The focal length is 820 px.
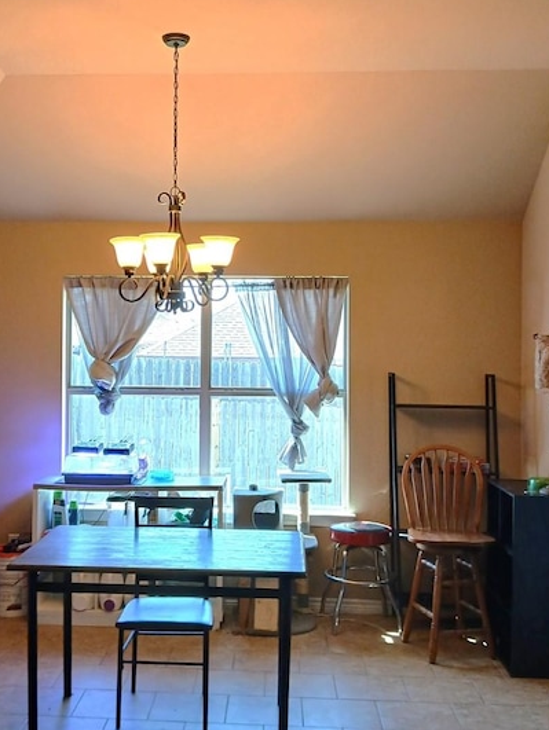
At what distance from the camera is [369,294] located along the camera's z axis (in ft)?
17.4

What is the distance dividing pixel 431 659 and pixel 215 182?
298 centimetres

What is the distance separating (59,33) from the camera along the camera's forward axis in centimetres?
370

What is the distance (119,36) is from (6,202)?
69.6 inches

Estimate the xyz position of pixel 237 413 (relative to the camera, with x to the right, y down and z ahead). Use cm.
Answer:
(-25, 32, 544)

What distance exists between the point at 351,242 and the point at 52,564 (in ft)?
9.80

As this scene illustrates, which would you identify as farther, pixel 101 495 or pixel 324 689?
pixel 101 495

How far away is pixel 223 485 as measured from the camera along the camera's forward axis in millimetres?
5032

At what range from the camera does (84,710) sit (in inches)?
143

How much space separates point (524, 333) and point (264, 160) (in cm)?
193

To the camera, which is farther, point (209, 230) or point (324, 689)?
point (209, 230)

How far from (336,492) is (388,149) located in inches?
86.4

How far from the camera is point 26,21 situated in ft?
11.7

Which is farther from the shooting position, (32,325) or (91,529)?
(32,325)

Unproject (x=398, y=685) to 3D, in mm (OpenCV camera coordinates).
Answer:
(601, 1568, 4034)

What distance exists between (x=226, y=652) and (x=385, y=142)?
9.76 ft

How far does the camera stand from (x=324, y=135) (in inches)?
183

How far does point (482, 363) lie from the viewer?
17.3 ft

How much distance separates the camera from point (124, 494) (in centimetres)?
498

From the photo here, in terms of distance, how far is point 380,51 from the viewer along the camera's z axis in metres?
3.93

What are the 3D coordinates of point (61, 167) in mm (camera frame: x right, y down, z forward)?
(-1283, -1191, 4834)
